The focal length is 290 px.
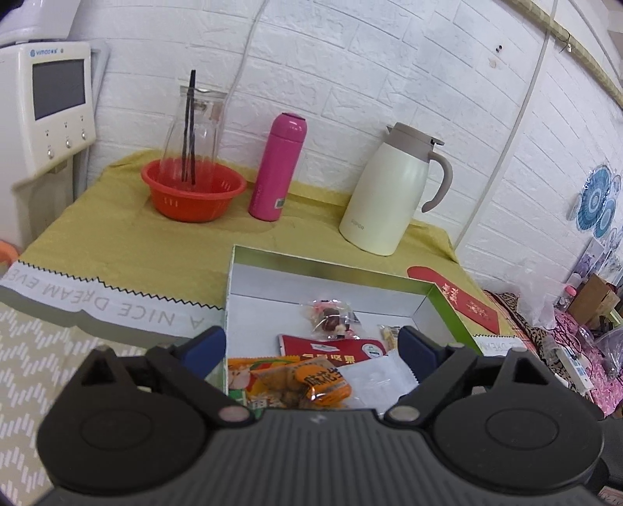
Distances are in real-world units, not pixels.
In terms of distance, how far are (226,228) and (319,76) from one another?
339 millimetres

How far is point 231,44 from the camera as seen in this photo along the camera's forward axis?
1.355ft

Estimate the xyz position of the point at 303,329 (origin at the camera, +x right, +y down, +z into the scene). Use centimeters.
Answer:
(-2.1, 8.2, 32.7)

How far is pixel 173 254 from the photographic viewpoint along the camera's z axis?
35.1 centimetres

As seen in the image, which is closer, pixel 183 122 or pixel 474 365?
pixel 474 365

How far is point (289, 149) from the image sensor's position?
47.2 centimetres

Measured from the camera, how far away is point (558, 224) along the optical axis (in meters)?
0.823

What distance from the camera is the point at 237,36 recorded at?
40.5 cm

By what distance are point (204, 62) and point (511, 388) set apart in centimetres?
60.5

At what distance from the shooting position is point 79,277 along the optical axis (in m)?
0.247

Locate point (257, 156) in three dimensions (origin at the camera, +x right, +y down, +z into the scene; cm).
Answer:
(-12.8, -20.6, 55.2)

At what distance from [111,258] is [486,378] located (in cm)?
38.7

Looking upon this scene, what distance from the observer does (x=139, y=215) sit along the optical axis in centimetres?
39.1

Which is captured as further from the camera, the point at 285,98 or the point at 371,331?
the point at 285,98

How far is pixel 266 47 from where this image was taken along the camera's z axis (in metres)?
0.430

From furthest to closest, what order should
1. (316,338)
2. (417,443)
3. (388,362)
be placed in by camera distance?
(316,338), (388,362), (417,443)

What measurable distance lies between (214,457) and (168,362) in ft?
0.150

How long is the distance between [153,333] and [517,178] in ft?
2.986

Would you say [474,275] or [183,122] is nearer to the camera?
[183,122]

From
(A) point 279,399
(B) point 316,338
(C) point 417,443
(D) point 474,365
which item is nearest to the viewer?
(C) point 417,443

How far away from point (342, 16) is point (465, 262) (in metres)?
0.747

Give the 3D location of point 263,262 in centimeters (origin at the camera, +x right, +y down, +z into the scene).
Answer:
(-6.4, 0.4, 31.5)

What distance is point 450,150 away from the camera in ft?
2.008
